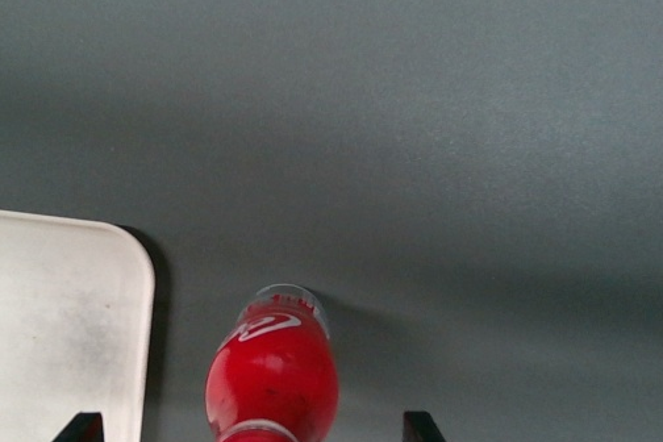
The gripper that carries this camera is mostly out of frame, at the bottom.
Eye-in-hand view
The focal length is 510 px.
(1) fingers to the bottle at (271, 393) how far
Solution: roughly 0.4 inches
